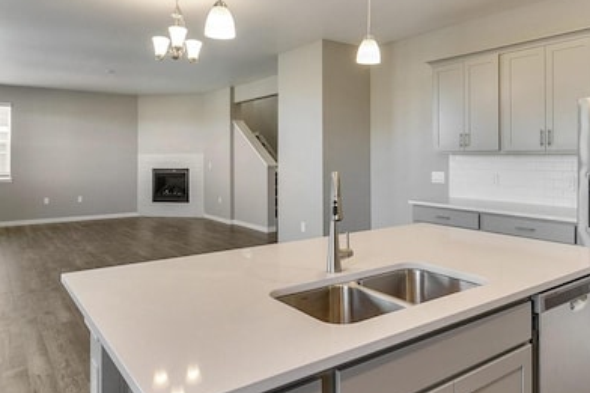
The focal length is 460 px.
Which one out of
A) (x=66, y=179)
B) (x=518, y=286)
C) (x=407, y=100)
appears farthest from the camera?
(x=66, y=179)

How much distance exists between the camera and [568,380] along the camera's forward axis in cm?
179

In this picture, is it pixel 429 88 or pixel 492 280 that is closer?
pixel 492 280

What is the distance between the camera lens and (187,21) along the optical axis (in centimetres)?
447

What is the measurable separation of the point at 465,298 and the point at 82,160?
30.5ft

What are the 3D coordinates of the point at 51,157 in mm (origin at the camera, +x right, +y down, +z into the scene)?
(-4722, -794, 9020)

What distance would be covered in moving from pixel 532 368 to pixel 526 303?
244 millimetres

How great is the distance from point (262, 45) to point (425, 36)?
1918 mm

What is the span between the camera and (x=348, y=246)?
6.85 ft

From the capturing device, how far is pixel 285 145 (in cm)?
590

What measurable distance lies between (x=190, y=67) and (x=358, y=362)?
636cm

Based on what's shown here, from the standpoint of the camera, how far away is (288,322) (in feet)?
4.23

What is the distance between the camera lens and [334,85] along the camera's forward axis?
5189 mm

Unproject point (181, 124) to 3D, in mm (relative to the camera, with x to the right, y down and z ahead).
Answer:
(-2455, -1593, 9881)

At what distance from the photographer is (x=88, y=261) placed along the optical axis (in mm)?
5981

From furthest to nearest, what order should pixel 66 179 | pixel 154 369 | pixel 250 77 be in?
pixel 66 179, pixel 250 77, pixel 154 369

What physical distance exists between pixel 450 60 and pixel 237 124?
519 cm

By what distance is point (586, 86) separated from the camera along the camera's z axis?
3319 millimetres

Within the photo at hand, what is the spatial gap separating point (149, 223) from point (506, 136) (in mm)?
7005

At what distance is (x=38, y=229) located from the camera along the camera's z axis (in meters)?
8.40

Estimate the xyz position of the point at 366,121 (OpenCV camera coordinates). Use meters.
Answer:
(0.88, -0.93, 5.49)

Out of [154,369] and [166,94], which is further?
[166,94]

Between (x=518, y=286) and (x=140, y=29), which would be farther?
(x=140, y=29)
